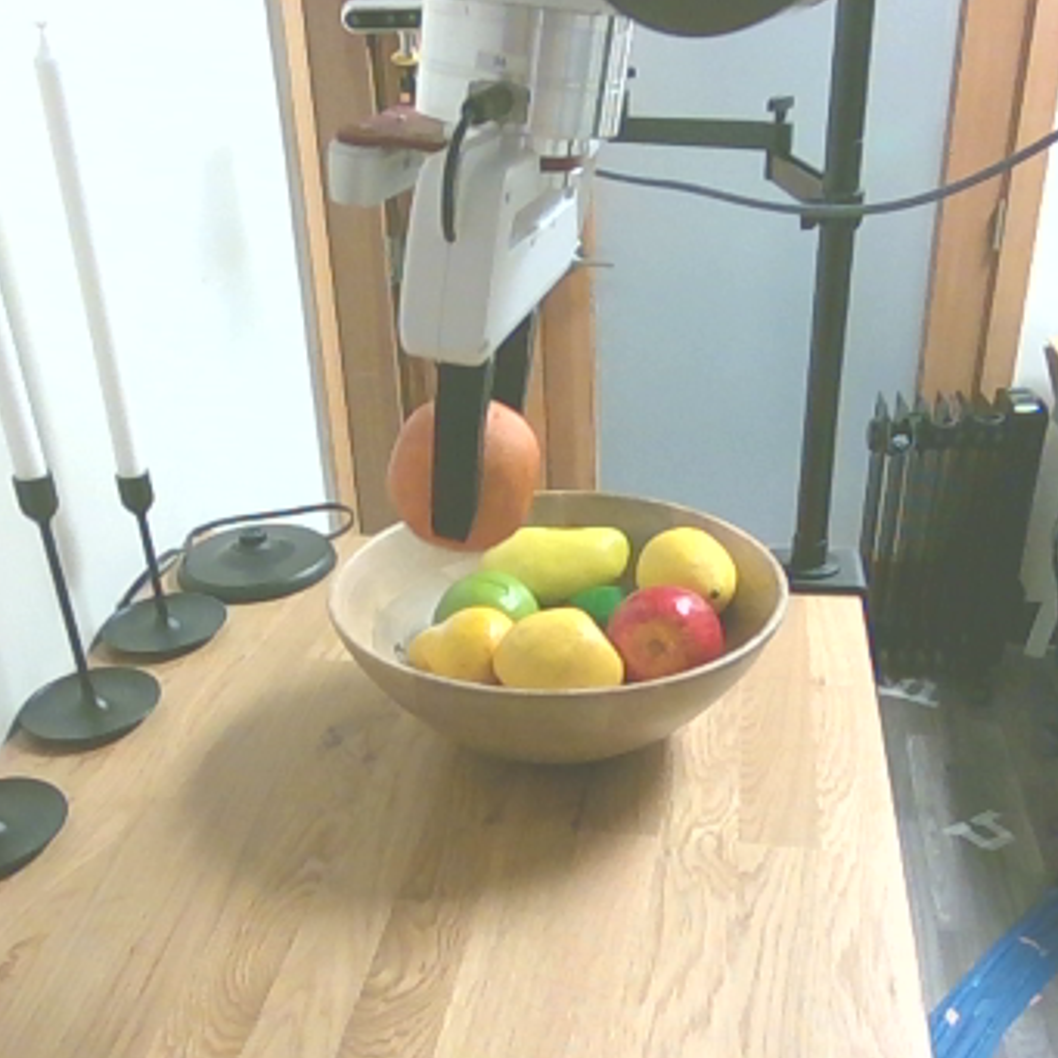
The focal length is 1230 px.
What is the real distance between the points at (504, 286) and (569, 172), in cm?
6.9
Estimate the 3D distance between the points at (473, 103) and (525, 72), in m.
0.043
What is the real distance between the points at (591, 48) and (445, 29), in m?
0.057
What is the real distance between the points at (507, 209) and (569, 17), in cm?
7.8
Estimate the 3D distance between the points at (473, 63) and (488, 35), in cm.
1.2
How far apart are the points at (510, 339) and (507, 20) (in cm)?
16.0
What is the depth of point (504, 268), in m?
0.477
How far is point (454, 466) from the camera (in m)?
0.557
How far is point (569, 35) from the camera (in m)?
0.468
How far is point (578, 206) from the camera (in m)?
0.609
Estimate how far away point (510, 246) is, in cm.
48.2
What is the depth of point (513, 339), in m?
0.599
